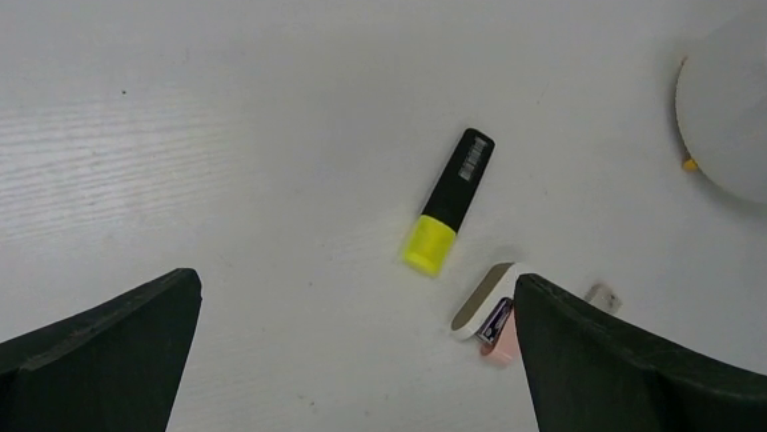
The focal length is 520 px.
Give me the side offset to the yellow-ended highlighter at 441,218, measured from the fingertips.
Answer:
Roughly 4.9 centimeters right.
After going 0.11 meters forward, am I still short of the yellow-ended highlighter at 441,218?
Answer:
Yep
